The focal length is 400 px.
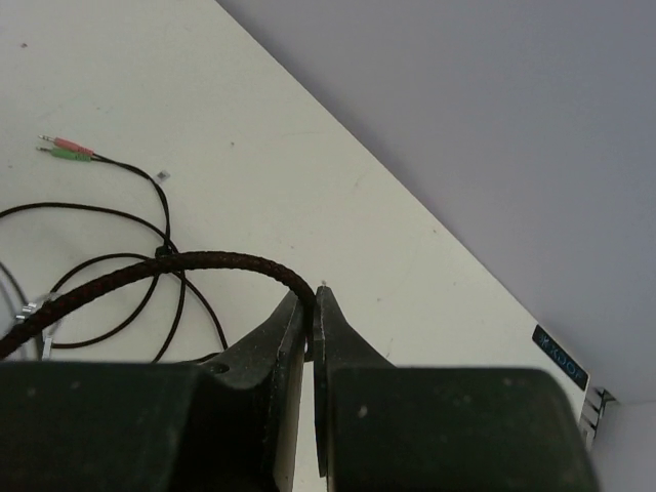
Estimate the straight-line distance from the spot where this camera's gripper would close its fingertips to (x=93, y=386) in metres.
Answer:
0.118

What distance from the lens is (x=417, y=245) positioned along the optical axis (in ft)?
1.836

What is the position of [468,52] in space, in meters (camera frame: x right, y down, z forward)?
(0.158, -0.223, 0.446)

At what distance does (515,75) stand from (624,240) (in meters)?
0.230

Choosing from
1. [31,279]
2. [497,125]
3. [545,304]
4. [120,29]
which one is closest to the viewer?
[31,279]

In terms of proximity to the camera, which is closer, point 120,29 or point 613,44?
point 613,44

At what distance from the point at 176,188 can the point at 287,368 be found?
1.359 ft

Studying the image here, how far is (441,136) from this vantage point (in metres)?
0.526

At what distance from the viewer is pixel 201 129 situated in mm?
492

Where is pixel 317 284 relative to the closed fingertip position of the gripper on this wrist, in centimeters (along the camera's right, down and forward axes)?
(-0.7, 2.1, 31.8)

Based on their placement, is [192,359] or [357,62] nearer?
[192,359]

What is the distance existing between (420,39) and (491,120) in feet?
0.416

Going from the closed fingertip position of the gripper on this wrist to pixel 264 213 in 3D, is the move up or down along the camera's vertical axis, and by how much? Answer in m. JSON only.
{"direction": "up", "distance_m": 0.062}

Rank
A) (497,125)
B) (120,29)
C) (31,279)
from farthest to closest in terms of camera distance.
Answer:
(120,29)
(497,125)
(31,279)

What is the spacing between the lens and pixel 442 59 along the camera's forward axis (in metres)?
0.468

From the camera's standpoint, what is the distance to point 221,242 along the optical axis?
441 mm

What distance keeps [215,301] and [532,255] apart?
0.421m

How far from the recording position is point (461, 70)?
0.461 meters

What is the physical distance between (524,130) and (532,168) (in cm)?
4.8

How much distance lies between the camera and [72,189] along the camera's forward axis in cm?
39.7

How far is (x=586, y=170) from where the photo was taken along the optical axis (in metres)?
0.444

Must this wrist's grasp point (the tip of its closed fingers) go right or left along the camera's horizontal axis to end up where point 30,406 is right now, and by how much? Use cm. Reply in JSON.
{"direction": "left", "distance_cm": 1.7}

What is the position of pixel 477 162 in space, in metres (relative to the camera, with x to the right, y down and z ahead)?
(0.192, -0.116, 0.517)

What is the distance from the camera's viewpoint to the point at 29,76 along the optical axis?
42.8 cm

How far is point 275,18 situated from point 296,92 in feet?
0.349

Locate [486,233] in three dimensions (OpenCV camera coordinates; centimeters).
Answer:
(22.5, -2.7, 57.1)

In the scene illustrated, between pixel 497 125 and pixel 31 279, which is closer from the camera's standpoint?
pixel 31 279
